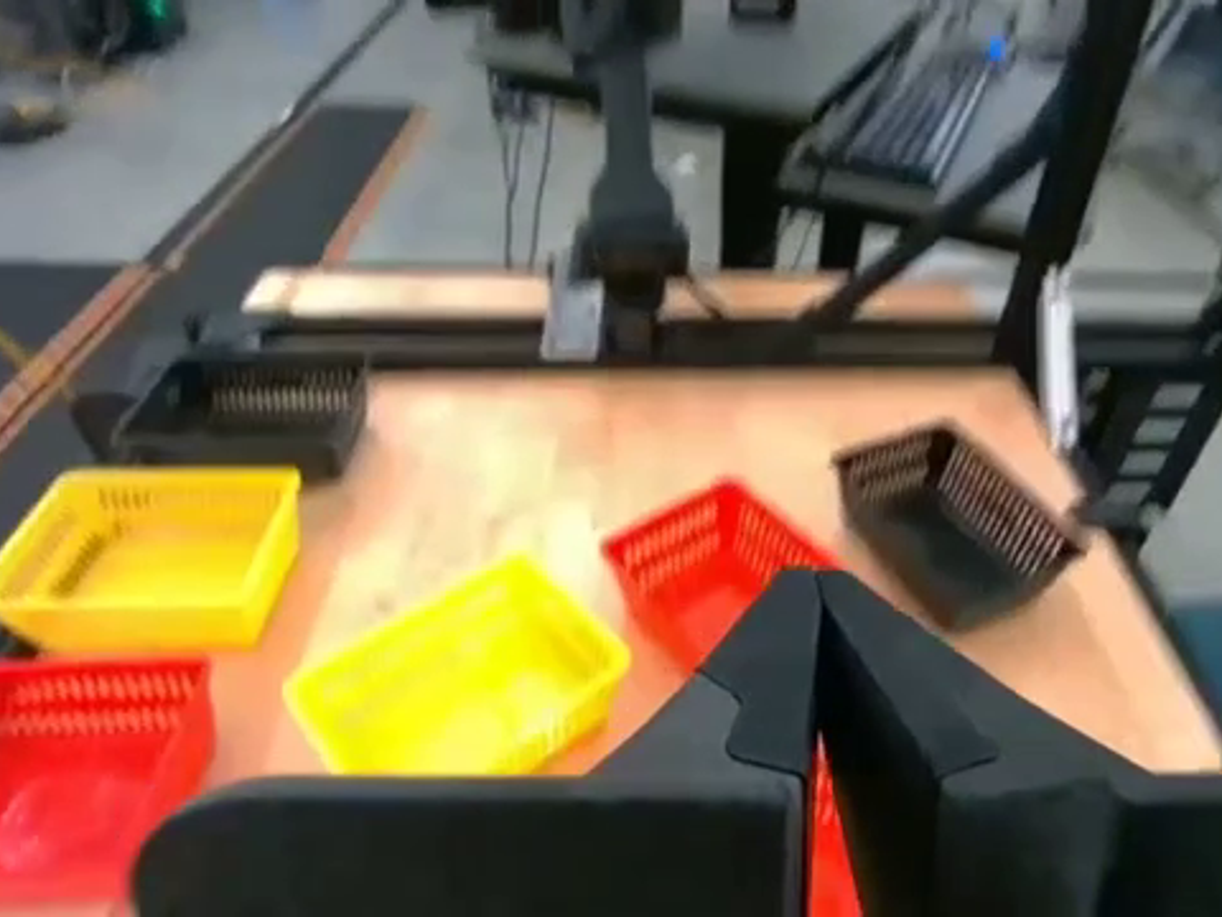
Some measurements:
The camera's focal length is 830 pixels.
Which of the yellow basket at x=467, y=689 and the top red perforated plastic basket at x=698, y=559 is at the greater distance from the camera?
top red perforated plastic basket
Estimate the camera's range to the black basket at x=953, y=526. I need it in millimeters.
623
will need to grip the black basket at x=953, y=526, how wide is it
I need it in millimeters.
158
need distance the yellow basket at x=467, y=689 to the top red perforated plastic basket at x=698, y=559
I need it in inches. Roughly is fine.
7
